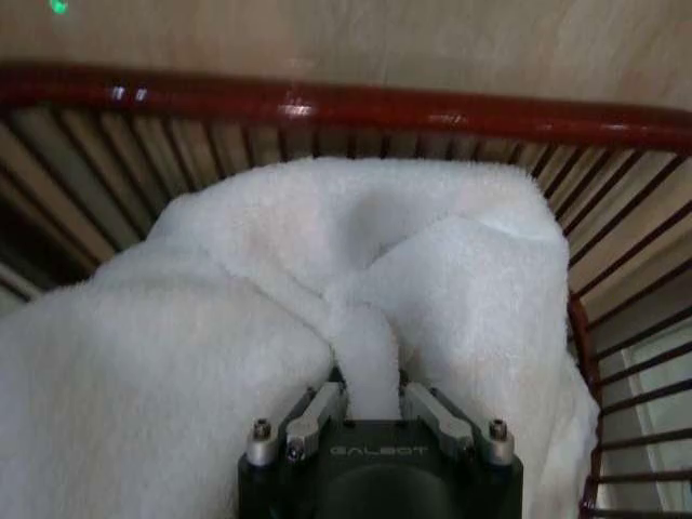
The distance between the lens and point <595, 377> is 31.3 cm.
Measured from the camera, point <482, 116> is 18.5 cm away.
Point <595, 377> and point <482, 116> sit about 23.8 cm from each other.
